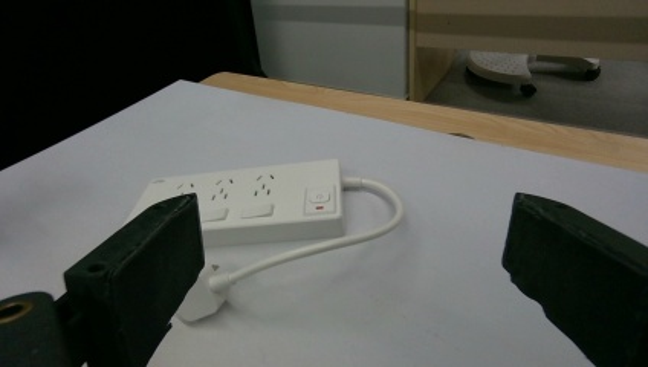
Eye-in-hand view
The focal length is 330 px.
Operator: which one is more distant the surface at <473, 254> or the strip at <252, 202>
Return JSON.
Robot: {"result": "strip at <252, 202>"}
Operator: Along the viewing direction, how far away is the surface at <350, 136>, in centimeters? Return JSON.
Robot: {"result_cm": 42}
Operator: From the camera's point of view, which is nearer: the surface at <55, 210> or the surface at <431, 242>? Return JSON.
Robot: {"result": "surface at <431, 242>"}
Operator: What distance is the surface at <615, 64> from the camera at, in centimeters? Return JSON.
Robot: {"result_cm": 164}
